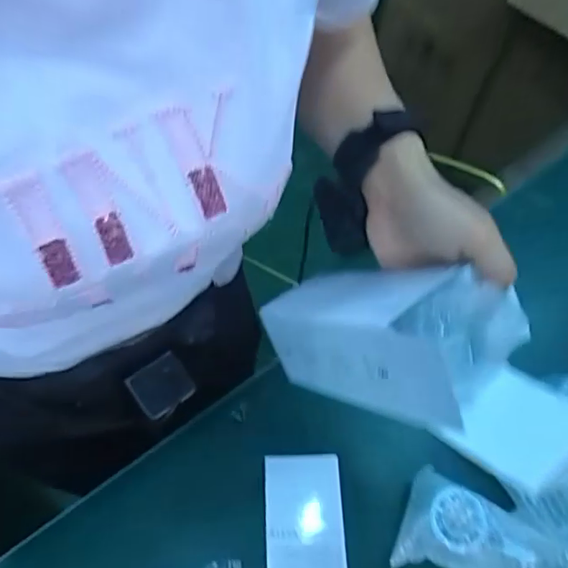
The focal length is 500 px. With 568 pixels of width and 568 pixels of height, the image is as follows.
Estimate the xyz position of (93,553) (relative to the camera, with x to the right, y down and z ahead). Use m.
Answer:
(-0.215, 0.306, 0.530)

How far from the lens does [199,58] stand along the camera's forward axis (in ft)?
0.709

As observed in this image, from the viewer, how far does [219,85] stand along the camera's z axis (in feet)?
0.735

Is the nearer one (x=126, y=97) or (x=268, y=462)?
(x=126, y=97)

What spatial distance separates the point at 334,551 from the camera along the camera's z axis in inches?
16.78

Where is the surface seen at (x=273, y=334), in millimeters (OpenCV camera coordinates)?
(-9, 44, 415)

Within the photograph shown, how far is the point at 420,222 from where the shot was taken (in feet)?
1.054

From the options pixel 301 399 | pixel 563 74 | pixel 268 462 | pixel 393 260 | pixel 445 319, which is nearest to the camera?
pixel 445 319

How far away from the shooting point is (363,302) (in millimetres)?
333

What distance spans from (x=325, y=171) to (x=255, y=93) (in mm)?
165

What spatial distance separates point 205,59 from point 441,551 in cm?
45.4

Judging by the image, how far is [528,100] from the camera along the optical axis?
4.460 ft

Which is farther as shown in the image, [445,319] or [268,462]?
[268,462]

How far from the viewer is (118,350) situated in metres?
0.391

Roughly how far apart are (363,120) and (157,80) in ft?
0.598

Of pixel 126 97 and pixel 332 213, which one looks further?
pixel 332 213

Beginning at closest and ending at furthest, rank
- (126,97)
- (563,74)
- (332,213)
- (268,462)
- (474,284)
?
1. (126,97)
2. (474,284)
3. (332,213)
4. (268,462)
5. (563,74)

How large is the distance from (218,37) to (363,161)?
16.9 cm

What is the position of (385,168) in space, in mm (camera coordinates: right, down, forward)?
(68, -76, 345)

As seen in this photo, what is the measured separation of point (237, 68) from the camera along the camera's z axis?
223mm

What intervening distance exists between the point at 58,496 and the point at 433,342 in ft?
2.329

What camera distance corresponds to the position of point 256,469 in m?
0.583

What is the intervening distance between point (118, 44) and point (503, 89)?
1446 millimetres
